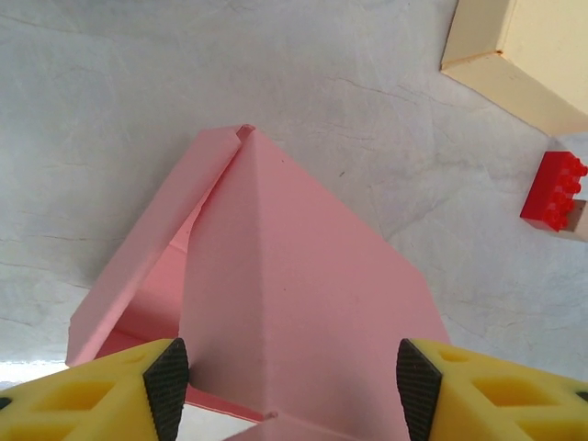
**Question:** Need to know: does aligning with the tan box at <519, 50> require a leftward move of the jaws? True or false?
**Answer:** False.

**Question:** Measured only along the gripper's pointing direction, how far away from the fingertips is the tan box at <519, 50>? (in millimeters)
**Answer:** 172

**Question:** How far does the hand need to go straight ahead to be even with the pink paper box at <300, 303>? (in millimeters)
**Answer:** 15

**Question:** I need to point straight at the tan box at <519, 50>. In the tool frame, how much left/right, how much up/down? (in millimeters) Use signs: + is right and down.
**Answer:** (140, -70)

